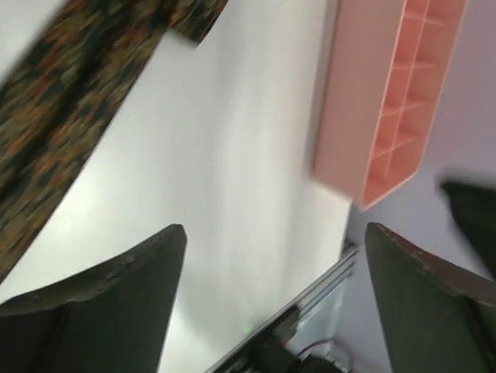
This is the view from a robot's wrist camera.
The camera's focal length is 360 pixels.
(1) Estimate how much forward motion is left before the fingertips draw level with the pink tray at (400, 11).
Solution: The pink tray at (400, 11) is 285 mm ahead.
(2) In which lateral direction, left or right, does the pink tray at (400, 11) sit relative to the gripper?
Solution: That's right.
